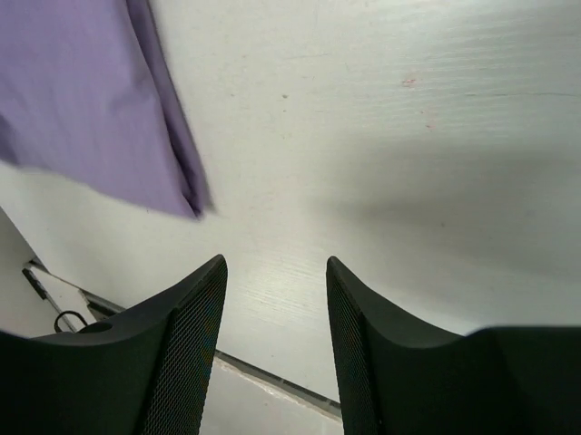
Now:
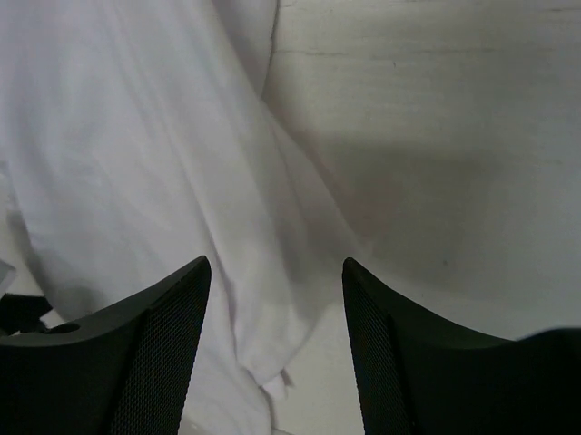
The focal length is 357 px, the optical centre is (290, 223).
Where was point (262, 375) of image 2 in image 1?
hidden
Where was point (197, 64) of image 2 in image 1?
out of view
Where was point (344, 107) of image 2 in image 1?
out of view
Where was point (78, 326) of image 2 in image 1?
on the gripper
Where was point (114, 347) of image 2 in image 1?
on the gripper
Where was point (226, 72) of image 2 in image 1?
out of view
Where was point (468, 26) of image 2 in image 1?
out of view
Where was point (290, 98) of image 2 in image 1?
out of view
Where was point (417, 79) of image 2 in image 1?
out of view
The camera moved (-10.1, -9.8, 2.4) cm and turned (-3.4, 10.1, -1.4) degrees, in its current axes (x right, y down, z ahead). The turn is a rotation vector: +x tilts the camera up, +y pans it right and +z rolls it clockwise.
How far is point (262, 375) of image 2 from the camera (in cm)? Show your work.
In image 1: hidden, so can't triangulate
Estimated depth ~ 27.9 cm
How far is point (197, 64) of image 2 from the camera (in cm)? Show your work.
In image 1: out of view, so can't triangulate
Estimated depth ~ 14.5 cm
